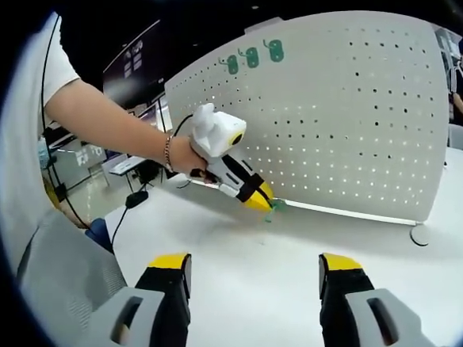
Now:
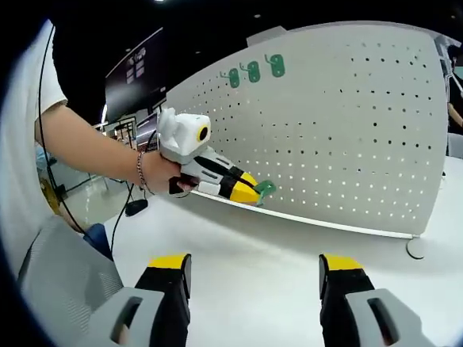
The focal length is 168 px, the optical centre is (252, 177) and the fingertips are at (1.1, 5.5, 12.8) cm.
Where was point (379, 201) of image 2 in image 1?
[382, 186]
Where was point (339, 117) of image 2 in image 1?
[340, 100]
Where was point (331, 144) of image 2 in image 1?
[332, 127]
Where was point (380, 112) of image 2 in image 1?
[381, 95]
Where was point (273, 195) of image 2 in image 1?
[274, 181]
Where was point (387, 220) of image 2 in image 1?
[390, 206]
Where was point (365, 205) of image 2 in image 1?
[368, 190]
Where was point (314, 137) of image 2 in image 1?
[315, 120]
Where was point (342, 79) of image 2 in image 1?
[341, 63]
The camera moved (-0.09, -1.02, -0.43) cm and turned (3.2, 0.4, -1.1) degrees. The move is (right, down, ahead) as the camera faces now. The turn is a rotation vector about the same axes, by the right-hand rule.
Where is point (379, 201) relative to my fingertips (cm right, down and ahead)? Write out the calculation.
Match in image 1: (382, 186)
Lens distortion: too large to triangulate
Estimated depth ≈ 23.1 cm
Right of the camera ≈ 22.3 cm
Down from the camera ≈ 4.3 cm
From the fingertips = (right, down, depth) − fingertips = (22.3, 4.3, 23.1) − (1.1, 5.5, 12.8) = (21.2, -1.2, 10.3) cm
Between the fingers? no
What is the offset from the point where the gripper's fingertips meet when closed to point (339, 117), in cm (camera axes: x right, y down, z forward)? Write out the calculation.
Match in image 1: (340, 100)
Lens distortion: too large to triangulate
Estimated depth ≈ 22.8 cm
Right of the camera ≈ 13.8 cm
Down from the camera ≈ -9.5 cm
From the fingertips = (right, down, depth) − fingertips = (13.8, -9.5, 22.8) − (1.1, 5.5, 12.8) = (12.7, -15.0, 10.0) cm
Between the fingers? no
